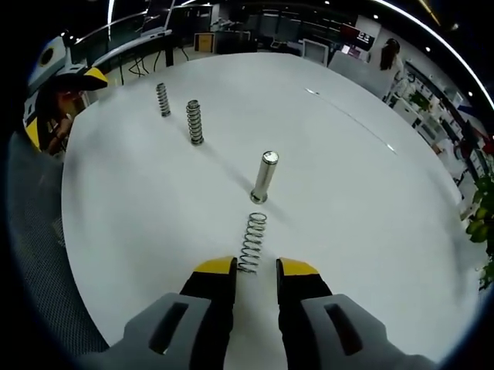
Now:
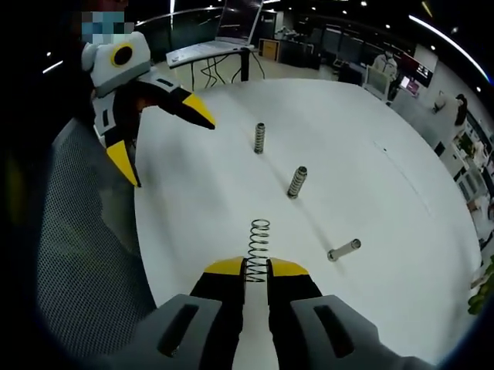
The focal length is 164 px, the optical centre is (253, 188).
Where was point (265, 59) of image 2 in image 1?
[200, 53]
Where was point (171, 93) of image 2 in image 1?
[77, 73]
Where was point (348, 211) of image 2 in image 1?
[275, 146]
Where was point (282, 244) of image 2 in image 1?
[190, 194]
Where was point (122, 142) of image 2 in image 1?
moved
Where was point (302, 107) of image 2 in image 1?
[222, 73]
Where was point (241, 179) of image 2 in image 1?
[147, 141]
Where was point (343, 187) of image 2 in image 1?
[266, 125]
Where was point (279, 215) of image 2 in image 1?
[184, 164]
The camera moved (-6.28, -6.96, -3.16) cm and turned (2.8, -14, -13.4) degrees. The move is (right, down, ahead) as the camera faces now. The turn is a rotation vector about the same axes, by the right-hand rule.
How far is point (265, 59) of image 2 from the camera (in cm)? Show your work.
Match in image 1: (200, 53)
Lens distortion: too large to triangulate
Depth ≈ 373.4 cm
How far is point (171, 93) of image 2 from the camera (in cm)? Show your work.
Match in image 1: (77, 73)
Lens distortion: too large to triangulate
Depth ≈ 14.2 cm
